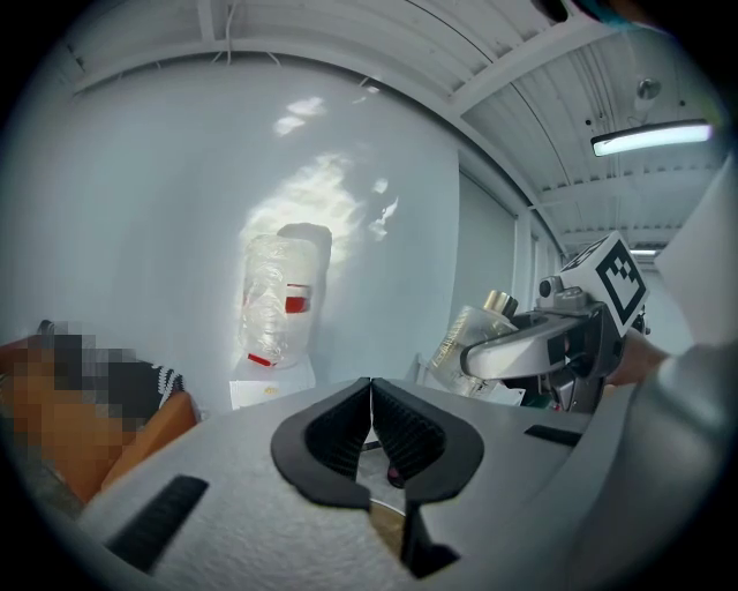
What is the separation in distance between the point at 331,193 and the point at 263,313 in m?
0.70

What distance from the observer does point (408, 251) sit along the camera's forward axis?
3.461ft

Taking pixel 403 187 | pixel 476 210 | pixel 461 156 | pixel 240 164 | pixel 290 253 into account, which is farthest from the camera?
pixel 476 210

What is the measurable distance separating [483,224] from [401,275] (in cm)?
135.6

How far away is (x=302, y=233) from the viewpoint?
2.649ft

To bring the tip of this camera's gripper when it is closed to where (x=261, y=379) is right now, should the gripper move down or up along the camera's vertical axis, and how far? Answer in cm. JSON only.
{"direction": "down", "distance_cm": 24.0}

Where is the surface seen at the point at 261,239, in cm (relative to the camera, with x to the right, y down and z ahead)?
(-35.6, -17.6, 50.6)

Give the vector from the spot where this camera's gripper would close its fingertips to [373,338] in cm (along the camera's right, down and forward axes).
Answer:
(1.4, 21.6, 88.7)

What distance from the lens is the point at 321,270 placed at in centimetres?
85.7

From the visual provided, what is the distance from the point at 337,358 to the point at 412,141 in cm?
156.1

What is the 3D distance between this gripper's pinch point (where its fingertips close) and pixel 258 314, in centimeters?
55.3

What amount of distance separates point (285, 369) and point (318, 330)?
0.30 m

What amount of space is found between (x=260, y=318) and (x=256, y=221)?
0.50 meters

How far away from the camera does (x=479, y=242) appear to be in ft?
5.18

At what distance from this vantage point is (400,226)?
3.359ft

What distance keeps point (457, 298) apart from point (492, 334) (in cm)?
149.4

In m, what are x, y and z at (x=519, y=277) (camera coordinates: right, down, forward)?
(2.099, -0.213, 1.984)

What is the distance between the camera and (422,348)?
115.2cm

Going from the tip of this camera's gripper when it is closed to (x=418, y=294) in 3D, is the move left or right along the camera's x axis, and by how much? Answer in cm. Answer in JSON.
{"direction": "right", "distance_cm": 30.8}

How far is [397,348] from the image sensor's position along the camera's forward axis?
106.9cm

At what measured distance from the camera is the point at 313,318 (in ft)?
2.81

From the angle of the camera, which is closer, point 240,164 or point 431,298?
point 240,164

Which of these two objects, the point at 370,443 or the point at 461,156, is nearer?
the point at 370,443

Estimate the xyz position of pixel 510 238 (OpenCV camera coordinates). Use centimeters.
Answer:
(192.6, -74.6, 193.9)

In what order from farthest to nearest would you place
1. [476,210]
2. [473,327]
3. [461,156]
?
[476,210]
[461,156]
[473,327]

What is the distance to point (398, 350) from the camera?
1073mm
